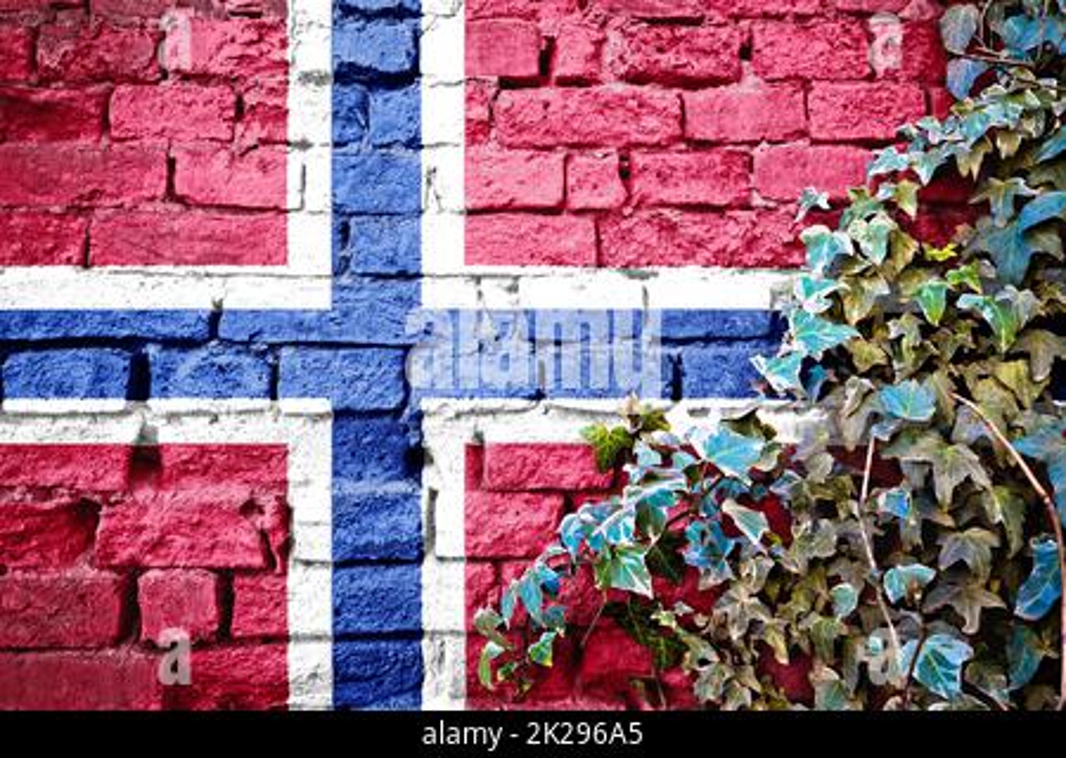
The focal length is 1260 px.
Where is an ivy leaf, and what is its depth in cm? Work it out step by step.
Position in the image: (941, 463)
Edge pixels: (896, 441), (991, 486)
Size in the image = √((991 - 896)² + (486 - 441)²) = 105 px
Real size ≈ 11.6 cm
Distance from the camera = focal length × real size / size in the image = 1260 × 11.6 / 105 = 139.2 cm
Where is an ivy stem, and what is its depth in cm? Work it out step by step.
Position in the image: (870, 548)
Edge pixels: (870, 437), (896, 659)
Size in the image = √((896 - 870)² + (659 - 437)²) = 224 px
Real size ≈ 25.0 cm
Distance from the camera = focal length × real size / size in the image = 1260 × 25.0 / 224 = 140.6 cm
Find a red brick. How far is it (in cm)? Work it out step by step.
Position in the image: (700, 240)
Edge pixels: (602, 240), (792, 240)
Size in the image = 792 - 602 = 190 px
Real size ≈ 22.1 cm
Distance from the camera = focal length × real size / size in the image = 1260 × 22.1 / 190 = 146.6 cm
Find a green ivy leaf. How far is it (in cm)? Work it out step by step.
Position in the image: (1041, 581)
Edge pixels: (1031, 619), (1050, 538)
Size in the image = √((1050 - 1031)² + (619 - 538)²) = 83 px
Real size ≈ 9.1 cm
Distance from the camera = focal length × real size / size in the image = 1260 × 9.1 / 83 = 138.1 cm
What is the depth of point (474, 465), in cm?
145.3
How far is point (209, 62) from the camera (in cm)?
145.2
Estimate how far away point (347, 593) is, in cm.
144.3
